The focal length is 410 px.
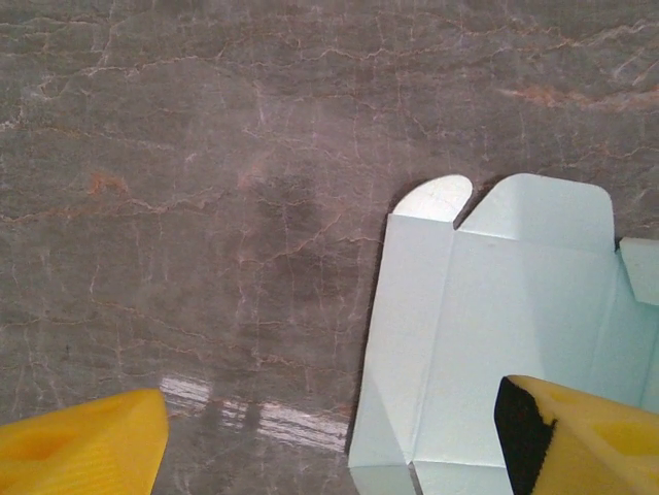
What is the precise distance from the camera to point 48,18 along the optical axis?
198 millimetres

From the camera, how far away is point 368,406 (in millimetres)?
236

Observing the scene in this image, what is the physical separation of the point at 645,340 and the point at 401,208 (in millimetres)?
177

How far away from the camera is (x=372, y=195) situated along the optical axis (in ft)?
0.729

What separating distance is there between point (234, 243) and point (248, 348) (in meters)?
0.059

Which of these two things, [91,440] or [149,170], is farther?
[149,170]

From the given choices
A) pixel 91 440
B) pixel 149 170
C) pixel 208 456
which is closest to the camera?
pixel 91 440

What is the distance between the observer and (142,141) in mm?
208

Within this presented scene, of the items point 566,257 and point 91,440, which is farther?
point 566,257

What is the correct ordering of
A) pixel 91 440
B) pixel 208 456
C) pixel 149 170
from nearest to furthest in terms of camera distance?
pixel 91 440 → pixel 149 170 → pixel 208 456

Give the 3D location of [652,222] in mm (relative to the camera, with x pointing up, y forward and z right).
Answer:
(16, 239, 196)

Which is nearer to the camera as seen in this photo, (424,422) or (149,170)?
(149,170)

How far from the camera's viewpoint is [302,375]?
9.07 inches

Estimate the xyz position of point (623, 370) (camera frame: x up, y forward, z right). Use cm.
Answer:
(-7.6, 24.9, 18.6)

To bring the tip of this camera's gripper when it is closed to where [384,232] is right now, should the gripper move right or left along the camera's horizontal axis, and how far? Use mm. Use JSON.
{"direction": "right", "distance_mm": 32}

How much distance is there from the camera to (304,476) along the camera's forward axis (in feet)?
0.780

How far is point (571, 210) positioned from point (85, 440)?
25.4 cm

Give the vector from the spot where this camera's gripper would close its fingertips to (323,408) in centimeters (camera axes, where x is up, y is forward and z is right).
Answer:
(-5.8, 14.0, -0.2)

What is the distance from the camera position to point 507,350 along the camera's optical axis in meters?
0.240

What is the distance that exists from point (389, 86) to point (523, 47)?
0.078 m

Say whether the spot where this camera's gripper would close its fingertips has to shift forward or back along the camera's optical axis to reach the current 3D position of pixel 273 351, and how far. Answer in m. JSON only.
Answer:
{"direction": "forward", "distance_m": 0.134}

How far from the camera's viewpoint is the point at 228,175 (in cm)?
21.4

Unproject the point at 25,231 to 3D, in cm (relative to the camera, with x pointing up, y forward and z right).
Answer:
(0.9, 20.8, -15.5)

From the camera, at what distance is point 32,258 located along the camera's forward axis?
210mm

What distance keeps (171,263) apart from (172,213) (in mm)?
26

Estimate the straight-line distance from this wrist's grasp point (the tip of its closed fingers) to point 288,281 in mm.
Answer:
133

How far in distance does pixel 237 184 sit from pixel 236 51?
2.67 inches
